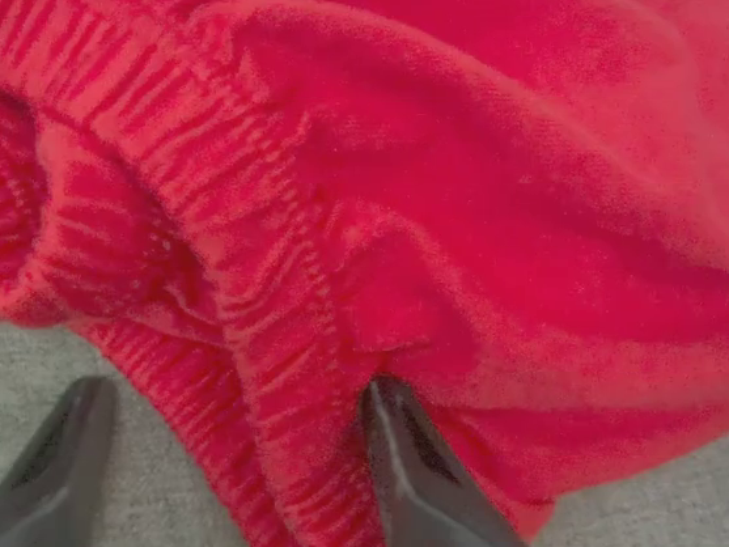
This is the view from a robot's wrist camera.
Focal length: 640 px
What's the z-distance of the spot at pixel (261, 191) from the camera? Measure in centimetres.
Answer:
9.0
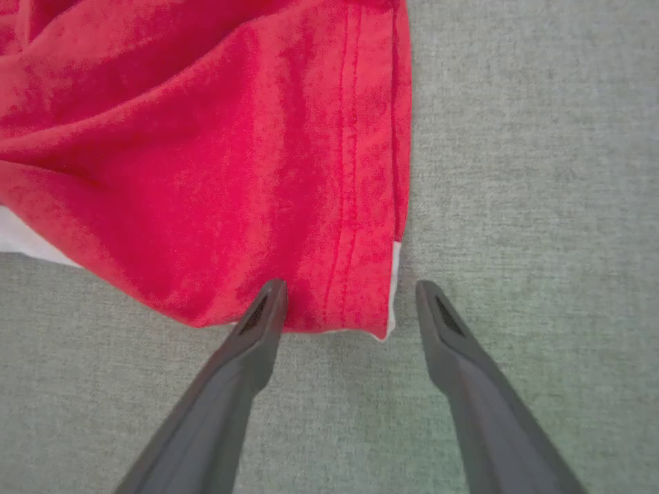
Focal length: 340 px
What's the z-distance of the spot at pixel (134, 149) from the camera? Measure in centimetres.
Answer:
13.3
